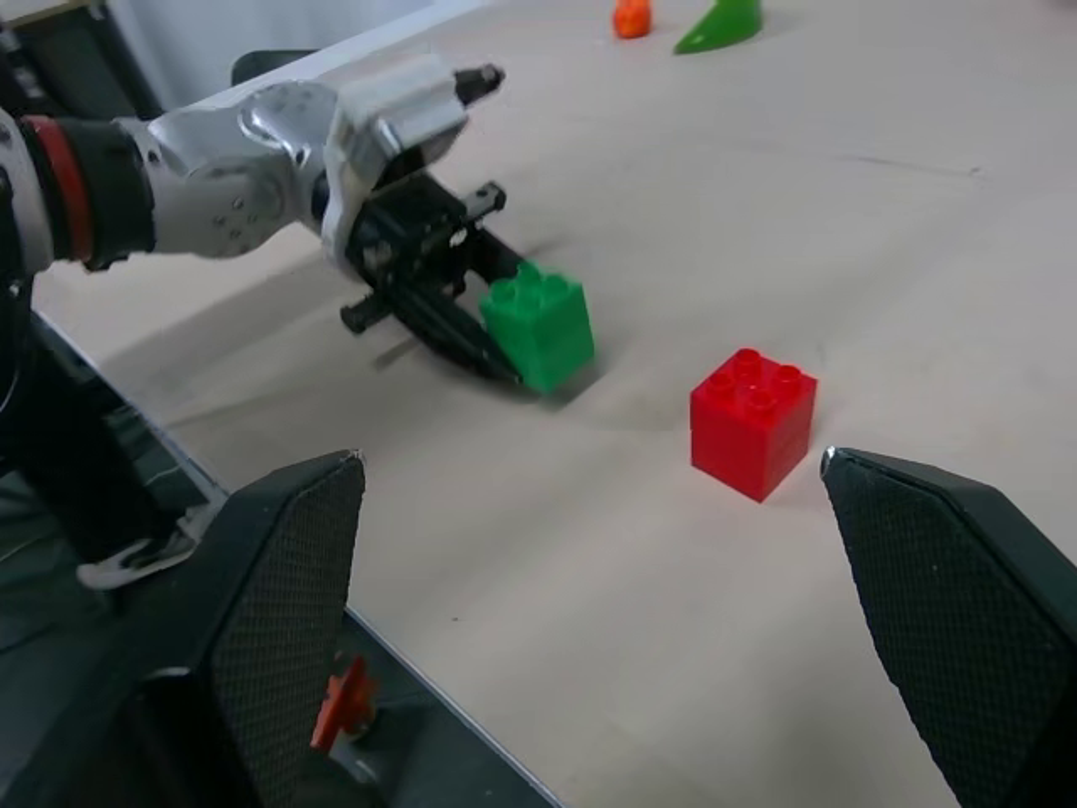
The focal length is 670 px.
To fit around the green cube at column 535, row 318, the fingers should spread 3.8 centimeters.
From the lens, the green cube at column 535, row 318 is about 24.8 centimeters away.
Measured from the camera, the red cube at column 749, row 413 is 21.3 centimeters away.
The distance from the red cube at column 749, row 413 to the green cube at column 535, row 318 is 8.4 centimeters.
